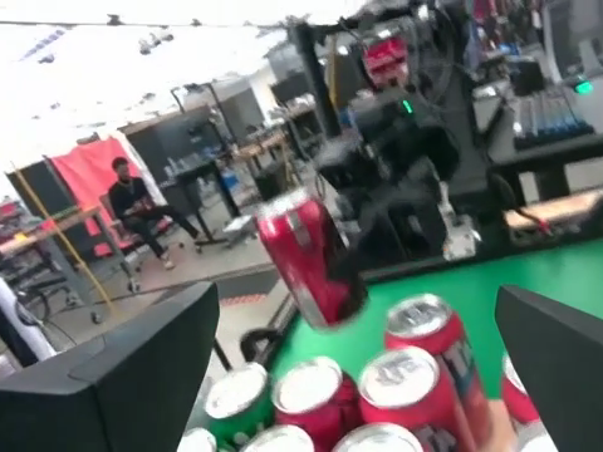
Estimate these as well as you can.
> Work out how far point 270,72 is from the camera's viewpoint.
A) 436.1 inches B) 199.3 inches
B
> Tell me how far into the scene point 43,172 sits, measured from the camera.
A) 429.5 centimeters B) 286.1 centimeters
A
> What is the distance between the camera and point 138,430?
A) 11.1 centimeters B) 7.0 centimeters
B
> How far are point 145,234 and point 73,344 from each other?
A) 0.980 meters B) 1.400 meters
B
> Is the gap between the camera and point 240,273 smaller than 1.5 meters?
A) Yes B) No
B
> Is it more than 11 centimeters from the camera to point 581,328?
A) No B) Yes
A
